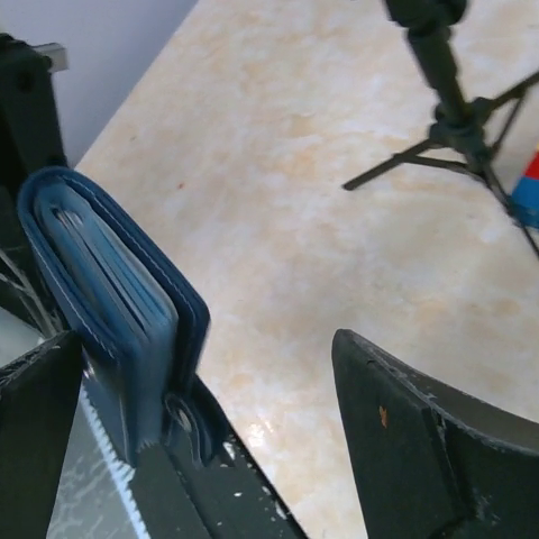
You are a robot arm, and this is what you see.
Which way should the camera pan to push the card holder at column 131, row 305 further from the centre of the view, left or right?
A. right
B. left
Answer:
A. right
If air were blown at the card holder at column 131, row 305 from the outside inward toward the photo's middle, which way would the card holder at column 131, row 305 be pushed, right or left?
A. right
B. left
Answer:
A. right
